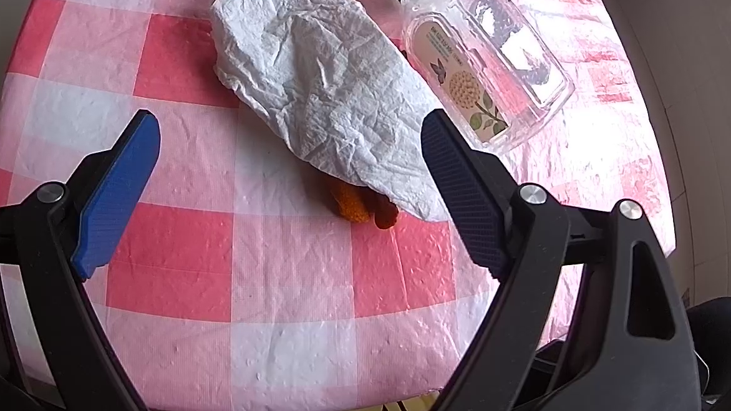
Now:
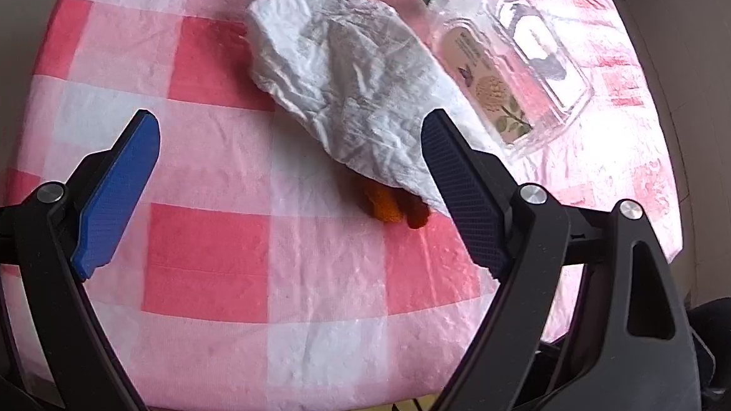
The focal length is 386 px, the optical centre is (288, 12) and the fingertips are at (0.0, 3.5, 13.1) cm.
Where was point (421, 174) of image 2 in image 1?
[387, 172]
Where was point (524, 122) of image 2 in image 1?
[499, 119]
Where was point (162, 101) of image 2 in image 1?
[128, 99]
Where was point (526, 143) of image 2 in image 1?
[503, 140]
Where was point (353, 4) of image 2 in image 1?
out of view
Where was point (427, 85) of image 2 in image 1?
[392, 81]
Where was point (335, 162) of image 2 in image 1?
[298, 160]
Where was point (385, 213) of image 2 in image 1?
[351, 212]
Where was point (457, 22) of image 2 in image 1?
[427, 17]
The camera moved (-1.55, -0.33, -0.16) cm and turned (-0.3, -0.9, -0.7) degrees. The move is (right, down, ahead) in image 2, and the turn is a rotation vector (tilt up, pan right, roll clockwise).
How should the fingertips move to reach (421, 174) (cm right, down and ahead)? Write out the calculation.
In image 1: (387, 172)
Lens distortion: too large to triangulate
Depth ≈ 15.5 cm
Right of the camera ≈ 6.0 cm
Down from the camera ≈ 7.3 cm
Offset = (right, down, depth) - fingertips = (6.0, 7.3, 15.5) - (0.0, 3.5, 13.1) = (6.0, 3.8, 2.4) cm
Between the fingers? no
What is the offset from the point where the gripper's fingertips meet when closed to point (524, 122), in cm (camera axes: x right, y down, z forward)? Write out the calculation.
In image 1: (499, 119)
Lens distortion: too large to triangulate
Depth ≈ 17.1 cm
Right of the camera ≈ 12.6 cm
Down from the camera ≈ 5.8 cm
Offset = (right, down, depth) - fingertips = (12.6, 5.8, 17.1) - (0.0, 3.5, 13.1) = (12.6, 2.3, 4.0) cm
Between the fingers? no
